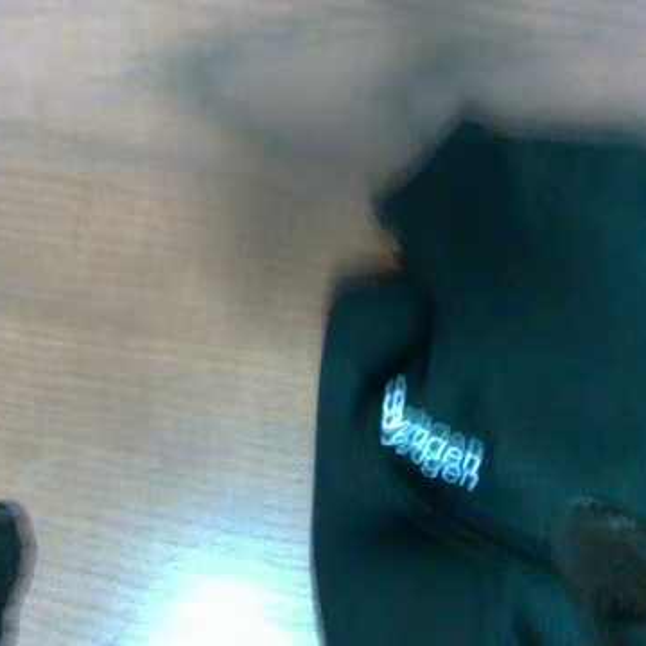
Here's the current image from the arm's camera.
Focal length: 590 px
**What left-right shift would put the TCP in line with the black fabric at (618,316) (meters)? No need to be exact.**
right: 0.13 meters

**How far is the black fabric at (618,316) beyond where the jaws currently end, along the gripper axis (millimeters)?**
135 millimeters

